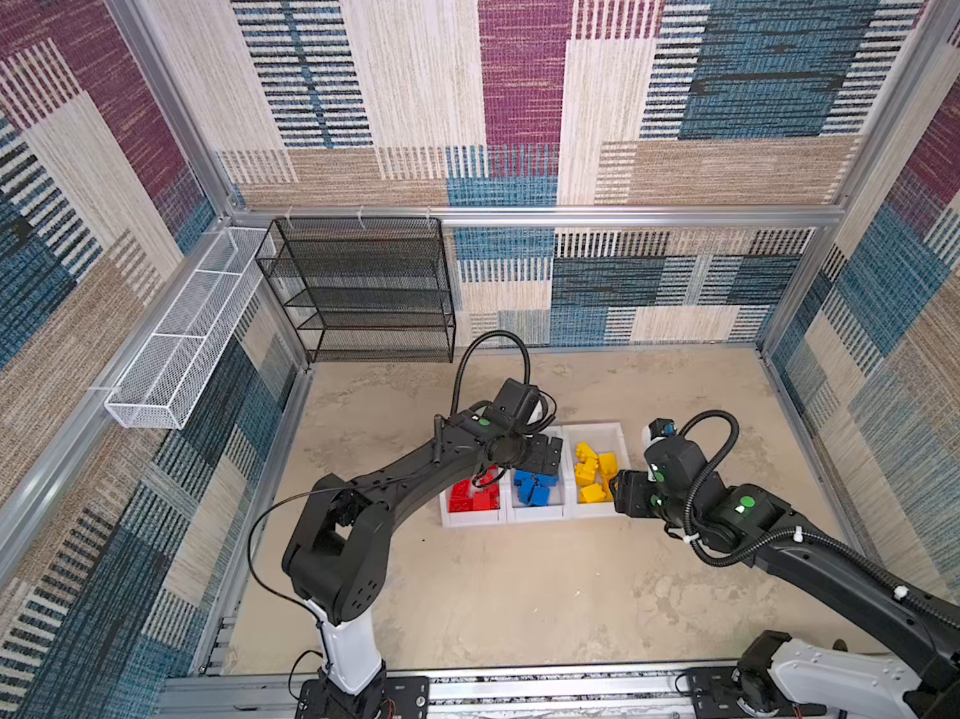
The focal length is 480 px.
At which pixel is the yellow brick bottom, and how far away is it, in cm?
(591, 494), 93.0 cm
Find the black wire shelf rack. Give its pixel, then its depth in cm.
(355, 290), 111.8 cm
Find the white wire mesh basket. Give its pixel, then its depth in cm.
(163, 387), 71.3 cm
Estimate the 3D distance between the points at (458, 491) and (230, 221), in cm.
68.1
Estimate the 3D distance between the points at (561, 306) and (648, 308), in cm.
21.3
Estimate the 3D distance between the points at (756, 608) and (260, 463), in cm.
103.3
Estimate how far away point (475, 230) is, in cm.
101.0
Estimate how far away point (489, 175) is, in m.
0.92
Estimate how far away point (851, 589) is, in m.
0.47
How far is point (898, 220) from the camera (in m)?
0.83
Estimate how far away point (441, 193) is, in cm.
94.1
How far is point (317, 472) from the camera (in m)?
1.03
